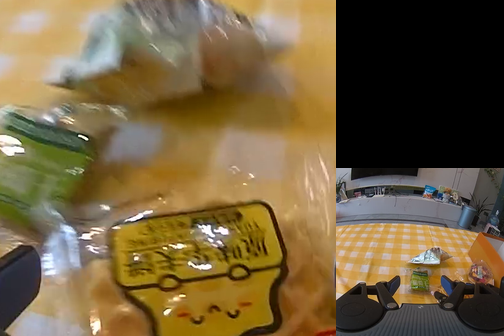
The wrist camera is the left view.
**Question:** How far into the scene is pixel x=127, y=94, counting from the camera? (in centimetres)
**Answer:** Around 19.2 centimetres.

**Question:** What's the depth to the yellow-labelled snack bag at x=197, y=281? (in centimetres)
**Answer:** Around 13.2 centimetres.

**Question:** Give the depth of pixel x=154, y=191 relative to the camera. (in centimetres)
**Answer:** Around 19.9 centimetres.

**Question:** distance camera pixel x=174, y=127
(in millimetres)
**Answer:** Around 222 millimetres.

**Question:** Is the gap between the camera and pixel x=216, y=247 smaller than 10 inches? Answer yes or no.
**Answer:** Yes.

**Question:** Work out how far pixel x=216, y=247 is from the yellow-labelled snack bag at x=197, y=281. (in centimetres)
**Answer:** Around 1.3 centimetres.

